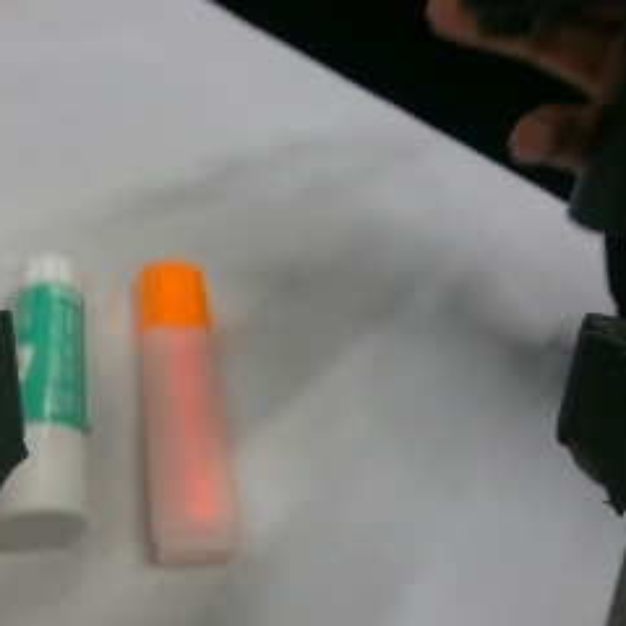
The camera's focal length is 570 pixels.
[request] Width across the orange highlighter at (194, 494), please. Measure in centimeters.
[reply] About 2.6 centimeters across.
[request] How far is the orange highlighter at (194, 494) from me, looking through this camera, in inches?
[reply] The camera is 6.5 inches from the orange highlighter at (194, 494).
